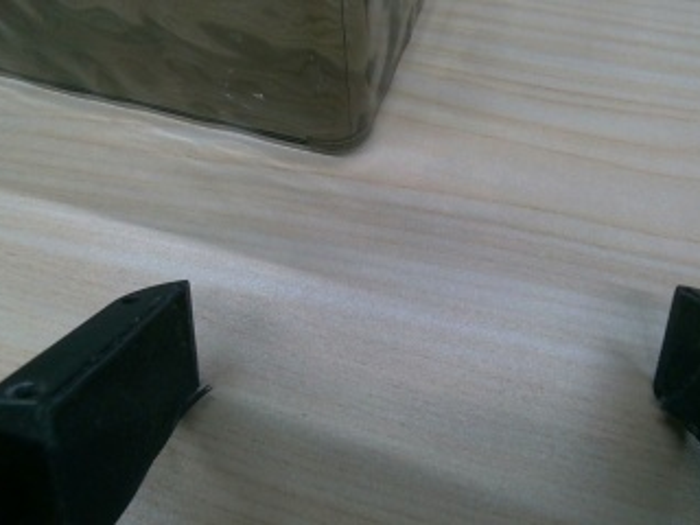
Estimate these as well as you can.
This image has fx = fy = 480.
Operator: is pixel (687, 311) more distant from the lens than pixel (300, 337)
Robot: no
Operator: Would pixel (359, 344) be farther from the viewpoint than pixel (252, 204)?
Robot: no
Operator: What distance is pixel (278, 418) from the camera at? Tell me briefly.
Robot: Roughly 12.6 cm from the viewpoint.
